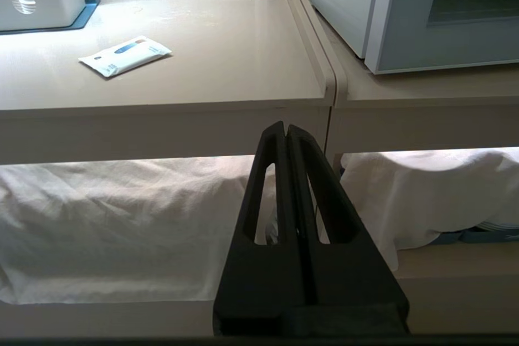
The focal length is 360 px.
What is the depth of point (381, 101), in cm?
50.2
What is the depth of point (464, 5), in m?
0.632
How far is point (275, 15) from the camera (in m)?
0.758
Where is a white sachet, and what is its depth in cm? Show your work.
Position in the image: (125, 55)
Opposite edges: (92, 69), (159, 43)
Size in pixels = √((159 - 92)² + (69 - 43)²) = 72 px
True size ≈ 12.1 cm
Depth = focal length · true size / size in pixels = 360 · 12.1 / 72 = 60.5 cm
